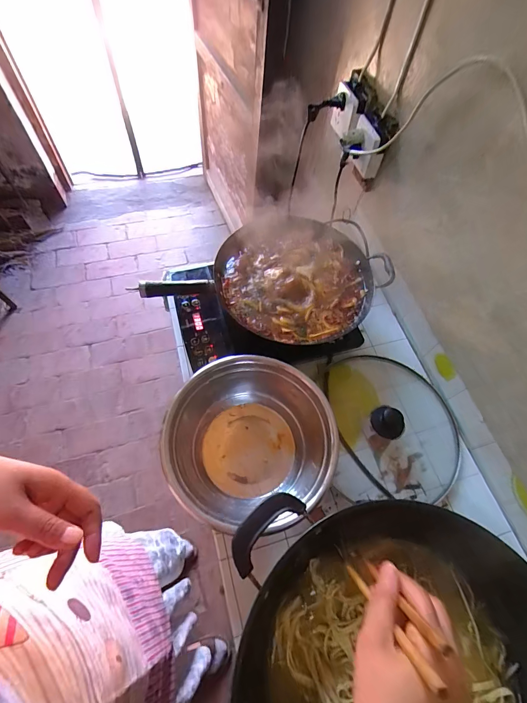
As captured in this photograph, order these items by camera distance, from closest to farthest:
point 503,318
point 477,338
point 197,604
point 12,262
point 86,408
point 503,318
point 477,338
point 197,604
point 86,408
point 12,262

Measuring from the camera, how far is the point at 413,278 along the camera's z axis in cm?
69.6

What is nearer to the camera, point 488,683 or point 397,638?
point 397,638

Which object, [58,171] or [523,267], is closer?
[523,267]

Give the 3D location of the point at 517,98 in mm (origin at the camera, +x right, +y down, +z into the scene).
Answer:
(322, -320, 426)

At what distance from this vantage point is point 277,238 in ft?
2.34

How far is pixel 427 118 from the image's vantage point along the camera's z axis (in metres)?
0.56

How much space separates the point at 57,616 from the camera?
1.111 feet

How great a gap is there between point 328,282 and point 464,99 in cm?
33.8

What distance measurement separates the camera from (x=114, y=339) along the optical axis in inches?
59.67

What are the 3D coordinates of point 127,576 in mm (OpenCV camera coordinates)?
(-225, 371, 554)

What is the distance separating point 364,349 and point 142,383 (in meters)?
1.02

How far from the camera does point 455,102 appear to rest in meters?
0.51

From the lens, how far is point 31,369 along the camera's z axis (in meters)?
1.43

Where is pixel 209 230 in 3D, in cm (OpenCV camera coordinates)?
(-30.6, -67.7, 188.7)

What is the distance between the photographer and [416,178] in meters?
0.63

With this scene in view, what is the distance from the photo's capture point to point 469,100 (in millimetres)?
484

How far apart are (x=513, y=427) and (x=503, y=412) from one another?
2.6 centimetres

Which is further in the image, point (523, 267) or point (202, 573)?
point (202, 573)

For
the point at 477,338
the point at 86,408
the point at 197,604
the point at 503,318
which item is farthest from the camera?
the point at 86,408

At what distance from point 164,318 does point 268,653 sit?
1.35 meters

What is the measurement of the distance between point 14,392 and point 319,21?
162.4 cm

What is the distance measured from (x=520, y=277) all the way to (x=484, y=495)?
0.40m
